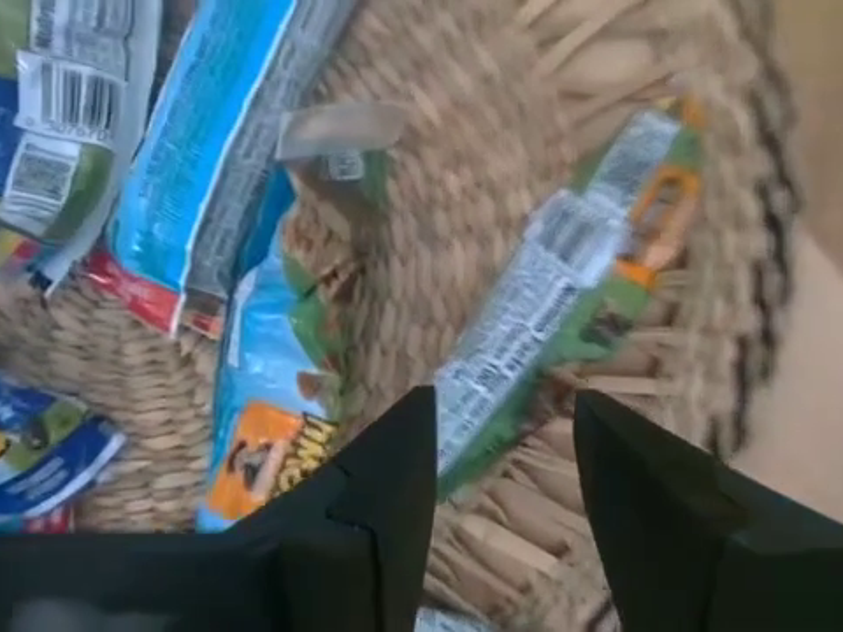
**Compute the up-down displacement of the green-and-orange bar at column 576, row 280 from the gripper's pointing axis in the tool frame.**
0.011 metres up

**Estimate depth: the green-and-orange bar at column 576, row 280.**
0.153 metres

**to reach the green-and-orange bar at column 576, row 280 do the jaws go right? Write 1 for yes and 0 for no.**
1

